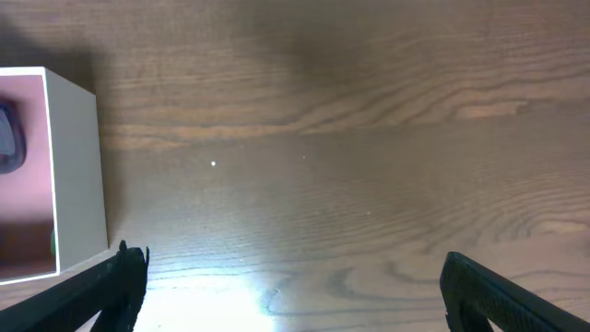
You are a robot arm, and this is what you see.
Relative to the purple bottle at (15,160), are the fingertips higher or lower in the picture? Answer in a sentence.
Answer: In the picture, the fingertips appear lower than the purple bottle at (15,160).
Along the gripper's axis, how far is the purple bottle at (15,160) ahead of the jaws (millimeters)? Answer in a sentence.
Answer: The gripper's remaining advance to be level with the purple bottle at (15,160) is 232 mm.
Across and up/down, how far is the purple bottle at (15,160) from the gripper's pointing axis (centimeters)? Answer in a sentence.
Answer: The sideways and vertical offset from the gripper's axis to the purple bottle at (15,160) is 31 cm to the left and 6 cm down.
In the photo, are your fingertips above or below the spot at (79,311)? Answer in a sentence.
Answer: In the photo, the fingertips are above the spot at (79,311).
